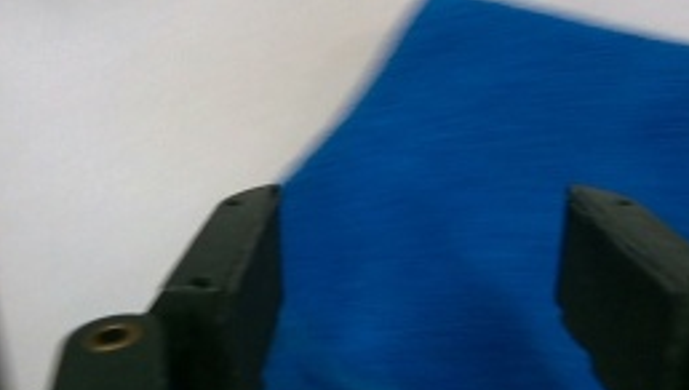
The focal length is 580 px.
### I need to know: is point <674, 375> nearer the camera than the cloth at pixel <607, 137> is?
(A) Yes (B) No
A

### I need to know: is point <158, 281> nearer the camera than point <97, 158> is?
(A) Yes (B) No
A

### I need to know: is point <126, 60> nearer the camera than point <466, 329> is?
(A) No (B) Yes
A

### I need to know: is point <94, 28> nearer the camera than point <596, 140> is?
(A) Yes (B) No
B

